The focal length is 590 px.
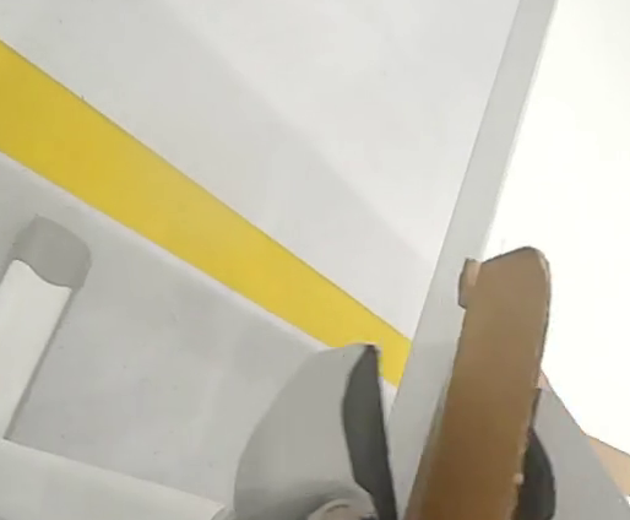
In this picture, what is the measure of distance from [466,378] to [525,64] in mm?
130

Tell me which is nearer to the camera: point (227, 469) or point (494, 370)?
point (494, 370)

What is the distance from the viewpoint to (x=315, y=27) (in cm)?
103.3

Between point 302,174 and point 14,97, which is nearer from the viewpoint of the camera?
point 14,97

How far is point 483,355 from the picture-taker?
0.103m

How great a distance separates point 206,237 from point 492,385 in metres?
0.774

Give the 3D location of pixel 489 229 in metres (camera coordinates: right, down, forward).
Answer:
(0.048, -0.009, 0.166)

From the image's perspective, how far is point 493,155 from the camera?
0.594 feet

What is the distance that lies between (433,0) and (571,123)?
1168 millimetres

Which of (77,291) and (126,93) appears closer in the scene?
(77,291)

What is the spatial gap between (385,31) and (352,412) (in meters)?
1.139

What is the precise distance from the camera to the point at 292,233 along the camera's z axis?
96.1cm

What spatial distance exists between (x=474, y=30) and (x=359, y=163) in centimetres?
53.4

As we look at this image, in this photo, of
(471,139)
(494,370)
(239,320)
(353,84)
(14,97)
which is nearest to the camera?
(494,370)

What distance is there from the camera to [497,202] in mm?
170

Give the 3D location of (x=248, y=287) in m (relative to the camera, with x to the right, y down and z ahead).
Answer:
(-0.093, 0.041, 0.893)

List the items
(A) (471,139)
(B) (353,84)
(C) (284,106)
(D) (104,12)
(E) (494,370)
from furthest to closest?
(A) (471,139), (B) (353,84), (C) (284,106), (D) (104,12), (E) (494,370)

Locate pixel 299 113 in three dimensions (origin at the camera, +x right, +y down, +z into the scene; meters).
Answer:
(-0.018, -0.217, 0.997)

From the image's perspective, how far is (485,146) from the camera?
185 mm

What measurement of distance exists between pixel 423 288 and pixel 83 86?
66.4 centimetres

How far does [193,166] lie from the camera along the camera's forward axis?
33.65 inches

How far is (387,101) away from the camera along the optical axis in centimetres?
115.5

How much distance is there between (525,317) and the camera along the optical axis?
0.336ft
